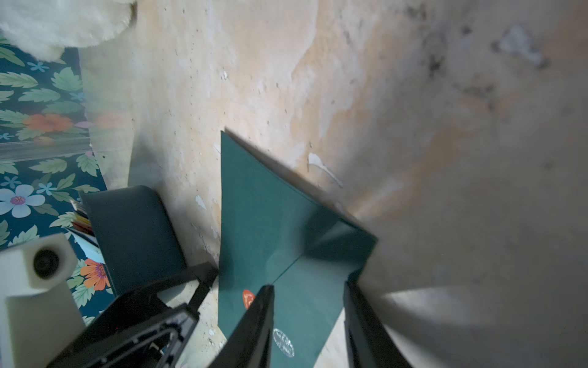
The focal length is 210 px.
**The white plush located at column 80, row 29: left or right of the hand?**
left

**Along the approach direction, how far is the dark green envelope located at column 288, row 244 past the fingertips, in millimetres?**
21mm

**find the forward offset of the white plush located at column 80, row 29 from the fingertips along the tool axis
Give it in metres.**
0.133m

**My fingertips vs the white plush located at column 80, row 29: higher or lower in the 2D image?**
lower

